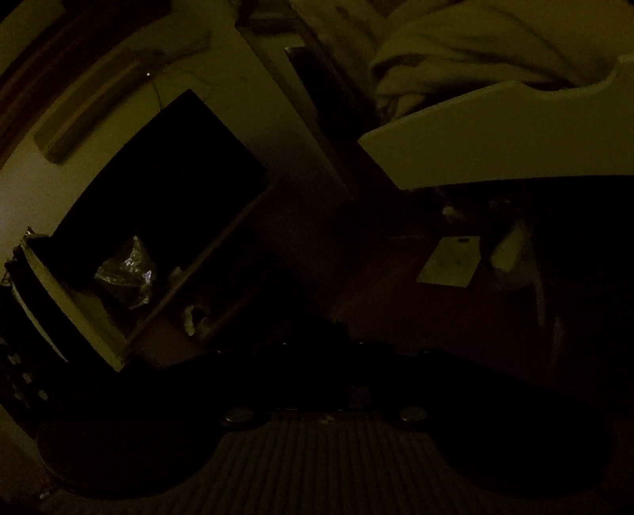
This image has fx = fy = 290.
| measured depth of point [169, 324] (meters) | 1.13 |
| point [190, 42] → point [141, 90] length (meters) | 0.42 |
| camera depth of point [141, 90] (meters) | 1.34 |
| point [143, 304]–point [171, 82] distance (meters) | 1.29 |
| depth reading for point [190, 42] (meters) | 1.35 |
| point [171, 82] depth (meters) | 1.39 |
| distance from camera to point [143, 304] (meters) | 1.12 |
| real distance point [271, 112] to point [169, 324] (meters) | 1.20 |
